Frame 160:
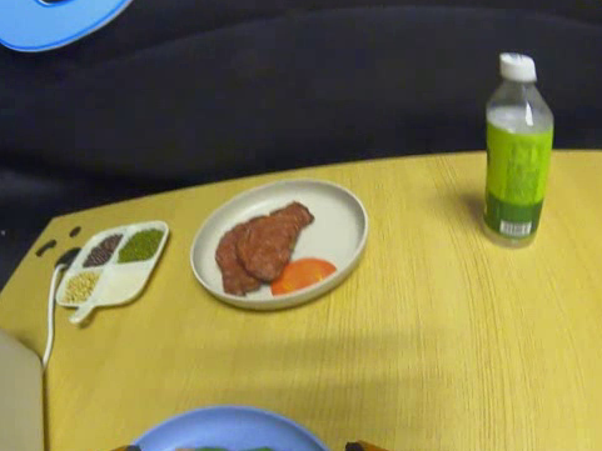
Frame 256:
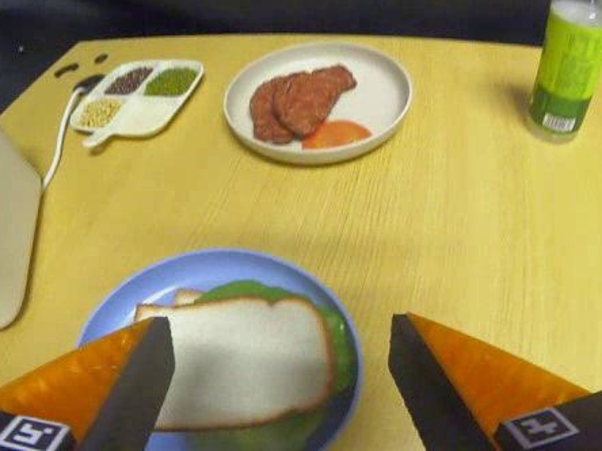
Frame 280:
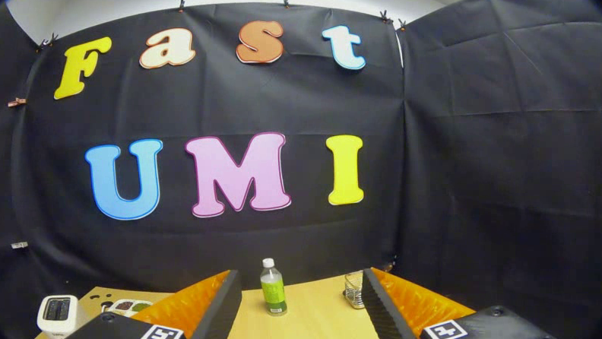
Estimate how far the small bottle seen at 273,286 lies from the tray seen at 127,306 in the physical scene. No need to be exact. about 55 cm
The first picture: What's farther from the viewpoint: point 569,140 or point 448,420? point 569,140
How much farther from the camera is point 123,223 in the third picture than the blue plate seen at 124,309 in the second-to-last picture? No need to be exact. 44 cm
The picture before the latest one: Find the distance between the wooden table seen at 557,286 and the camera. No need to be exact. about 31 cm
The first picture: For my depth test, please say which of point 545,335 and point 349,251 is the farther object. point 349,251
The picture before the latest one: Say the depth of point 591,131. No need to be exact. about 40 cm
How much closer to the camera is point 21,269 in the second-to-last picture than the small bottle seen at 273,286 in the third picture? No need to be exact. 25 cm
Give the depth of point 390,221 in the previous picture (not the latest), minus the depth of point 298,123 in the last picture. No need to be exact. -63 cm
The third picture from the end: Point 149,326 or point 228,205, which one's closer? point 149,326
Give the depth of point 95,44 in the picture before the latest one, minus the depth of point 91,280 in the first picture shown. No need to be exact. 19 cm
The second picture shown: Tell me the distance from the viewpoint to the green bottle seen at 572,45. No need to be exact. about 31 cm
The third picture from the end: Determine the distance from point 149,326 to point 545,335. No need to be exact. about 41 cm
